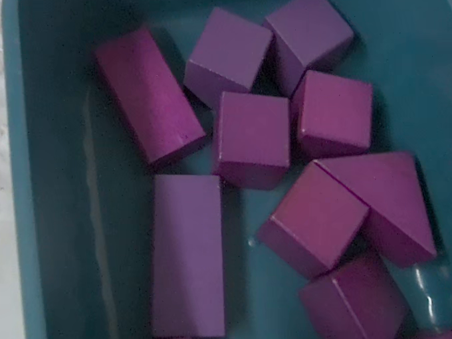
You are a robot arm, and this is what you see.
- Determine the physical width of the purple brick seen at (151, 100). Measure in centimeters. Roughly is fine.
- It measures about 3 centimeters.
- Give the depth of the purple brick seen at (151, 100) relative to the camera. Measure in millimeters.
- 198 millimeters or so.
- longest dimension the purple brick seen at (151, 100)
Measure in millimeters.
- It comes to about 60 millimeters.
